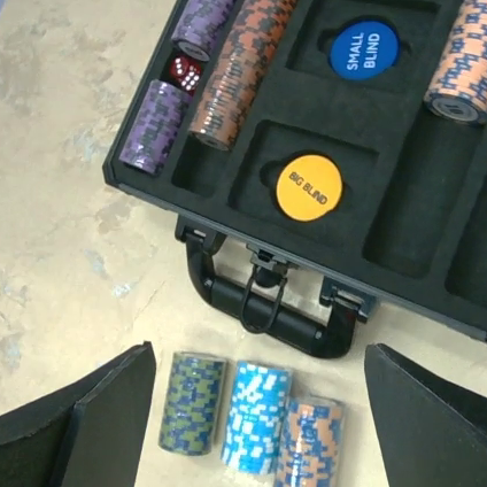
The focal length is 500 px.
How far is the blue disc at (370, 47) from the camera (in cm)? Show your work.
Actual size ≈ 4.8 cm
Edges: (329, 61), (396, 39)
Apparent size = √((396 - 329)² + (61 - 39)²) = 71 px
Depth = focal length × actual size / apparent size = 500 × 4.8 / 71 = 33.8 cm
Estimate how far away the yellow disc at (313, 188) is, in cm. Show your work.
Actual size ≈ 4.7 cm
Edges: (276, 188), (341, 188)
Apparent size = 341 - 276 = 65 px
Depth = focal length × actual size / apparent size = 500 × 4.7 / 65 = 36.2 cm
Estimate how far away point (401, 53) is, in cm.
34.5
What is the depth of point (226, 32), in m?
0.38
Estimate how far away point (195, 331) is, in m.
0.40
